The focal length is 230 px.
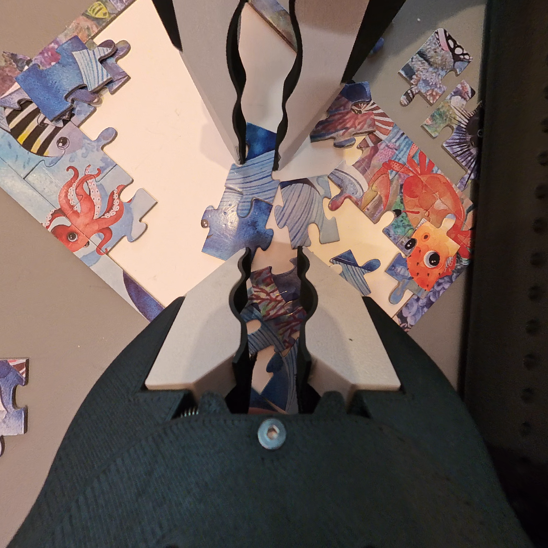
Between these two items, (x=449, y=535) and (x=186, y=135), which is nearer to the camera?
(x=449, y=535)

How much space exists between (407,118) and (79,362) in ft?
0.888

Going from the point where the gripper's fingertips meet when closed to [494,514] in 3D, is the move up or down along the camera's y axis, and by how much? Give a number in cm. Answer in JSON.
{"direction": "down", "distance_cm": 5.9}

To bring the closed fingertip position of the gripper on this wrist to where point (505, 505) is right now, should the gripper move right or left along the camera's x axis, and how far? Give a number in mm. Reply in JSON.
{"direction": "right", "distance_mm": 43}

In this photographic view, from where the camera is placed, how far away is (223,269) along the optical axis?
111mm

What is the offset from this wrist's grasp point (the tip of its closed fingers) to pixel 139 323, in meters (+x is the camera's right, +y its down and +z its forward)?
(-0.086, 0.047, -0.005)

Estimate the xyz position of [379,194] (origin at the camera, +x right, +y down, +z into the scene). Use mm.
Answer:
(72, -55, 158)

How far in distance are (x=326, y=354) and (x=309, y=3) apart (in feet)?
0.369

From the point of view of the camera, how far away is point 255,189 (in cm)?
15.2

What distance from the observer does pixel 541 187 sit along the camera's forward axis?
0.476 feet

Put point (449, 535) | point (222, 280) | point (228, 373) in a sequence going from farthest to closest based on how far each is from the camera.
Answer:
1. point (222, 280)
2. point (228, 373)
3. point (449, 535)

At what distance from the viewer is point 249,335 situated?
5.94 inches

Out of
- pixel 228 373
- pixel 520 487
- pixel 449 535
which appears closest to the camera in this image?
pixel 449 535

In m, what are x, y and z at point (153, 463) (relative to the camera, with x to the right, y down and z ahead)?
(-0.024, 0.037, 0.045)

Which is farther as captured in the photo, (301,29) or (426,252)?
(426,252)

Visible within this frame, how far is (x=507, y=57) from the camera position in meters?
0.150

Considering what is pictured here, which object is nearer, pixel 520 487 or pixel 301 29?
pixel 301 29

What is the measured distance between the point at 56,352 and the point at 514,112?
32.6 centimetres

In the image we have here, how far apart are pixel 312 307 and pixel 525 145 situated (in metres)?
0.177

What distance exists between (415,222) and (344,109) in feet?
0.299

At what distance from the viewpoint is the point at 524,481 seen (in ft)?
0.461

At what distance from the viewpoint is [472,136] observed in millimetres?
163

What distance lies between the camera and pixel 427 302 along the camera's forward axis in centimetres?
16.0

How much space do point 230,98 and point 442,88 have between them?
0.159 metres

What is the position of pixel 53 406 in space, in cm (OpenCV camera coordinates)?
(-13.6, 8.2, 14.2)

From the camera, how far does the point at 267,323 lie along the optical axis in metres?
0.152

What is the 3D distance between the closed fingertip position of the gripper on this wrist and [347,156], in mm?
82
